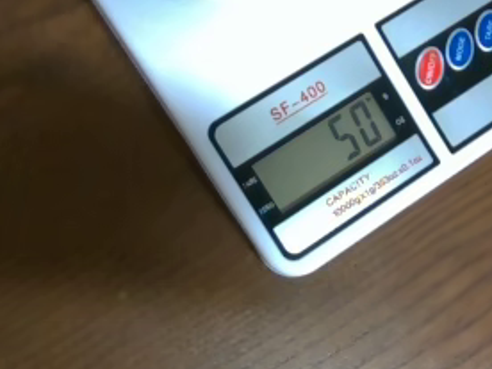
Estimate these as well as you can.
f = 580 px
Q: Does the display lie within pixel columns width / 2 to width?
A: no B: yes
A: B
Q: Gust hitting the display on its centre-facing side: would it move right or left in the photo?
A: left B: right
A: B
